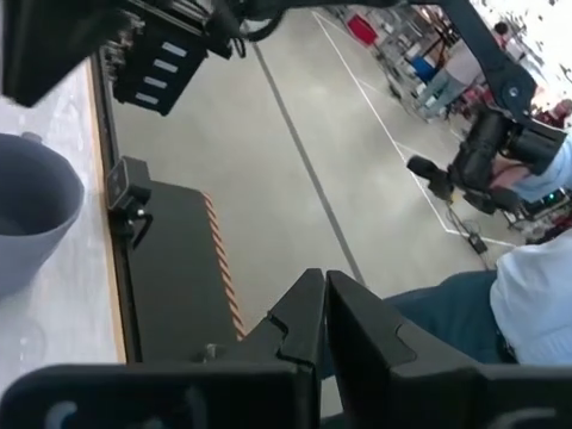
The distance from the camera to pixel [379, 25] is 5.1 metres.
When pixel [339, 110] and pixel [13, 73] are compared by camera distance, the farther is pixel [339, 110].
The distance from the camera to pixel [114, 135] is 0.5 metres.
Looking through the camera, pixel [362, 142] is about 3.9 metres away.
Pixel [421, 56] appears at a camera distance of 4.7 metres.
